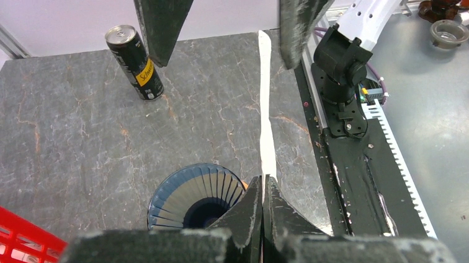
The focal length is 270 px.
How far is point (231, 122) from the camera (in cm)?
54.2
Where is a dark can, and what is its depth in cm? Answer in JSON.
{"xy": [123, 39], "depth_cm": 45.7}
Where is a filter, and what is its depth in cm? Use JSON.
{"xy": [201, 190], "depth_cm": 29.8}
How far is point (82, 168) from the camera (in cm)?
50.1
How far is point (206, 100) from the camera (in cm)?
57.4
